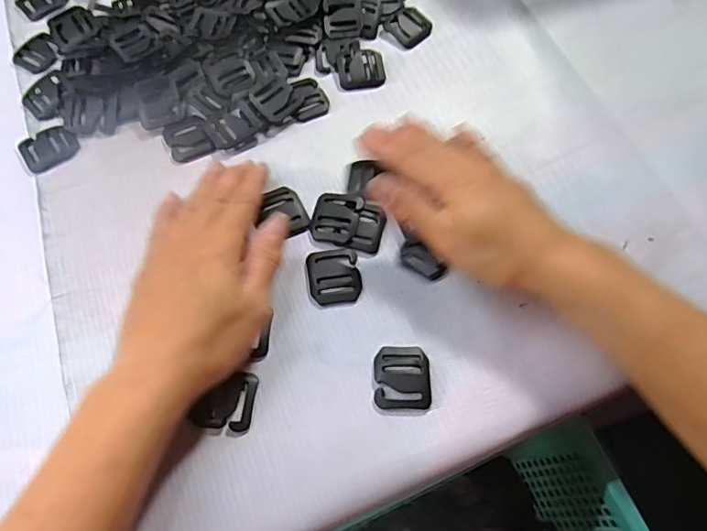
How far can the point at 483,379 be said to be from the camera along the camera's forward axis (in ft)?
0.953

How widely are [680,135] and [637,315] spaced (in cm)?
19.4

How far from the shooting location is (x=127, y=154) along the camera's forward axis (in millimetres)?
354

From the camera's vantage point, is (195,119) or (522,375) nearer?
(522,375)

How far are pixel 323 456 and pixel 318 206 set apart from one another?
0.152m

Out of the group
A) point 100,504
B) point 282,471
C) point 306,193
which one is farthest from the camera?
point 306,193

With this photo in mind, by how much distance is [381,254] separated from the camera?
12.79 inches

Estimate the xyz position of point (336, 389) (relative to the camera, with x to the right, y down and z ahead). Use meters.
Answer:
(-0.009, 0.068, 0.286)

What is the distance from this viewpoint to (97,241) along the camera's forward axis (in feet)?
1.066

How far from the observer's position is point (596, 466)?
1.142 ft

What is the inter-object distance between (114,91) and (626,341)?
1.175ft

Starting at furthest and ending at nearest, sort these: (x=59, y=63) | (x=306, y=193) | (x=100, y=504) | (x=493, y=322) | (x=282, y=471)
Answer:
(x=59, y=63), (x=306, y=193), (x=493, y=322), (x=282, y=471), (x=100, y=504)

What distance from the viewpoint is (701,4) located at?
0.427 metres

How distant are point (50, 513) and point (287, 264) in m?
0.170

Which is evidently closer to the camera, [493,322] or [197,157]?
[493,322]

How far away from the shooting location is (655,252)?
1.072ft

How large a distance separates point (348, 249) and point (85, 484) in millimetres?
183

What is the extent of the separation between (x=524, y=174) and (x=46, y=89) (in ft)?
1.115

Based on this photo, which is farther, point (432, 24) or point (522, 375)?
point (432, 24)

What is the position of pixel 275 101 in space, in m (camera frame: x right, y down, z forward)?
(-0.055, -0.116, 0.367)

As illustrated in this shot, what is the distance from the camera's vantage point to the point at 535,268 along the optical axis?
10.55 inches

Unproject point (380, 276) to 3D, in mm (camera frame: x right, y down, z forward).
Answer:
(16, 7, 317)

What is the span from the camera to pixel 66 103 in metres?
0.363
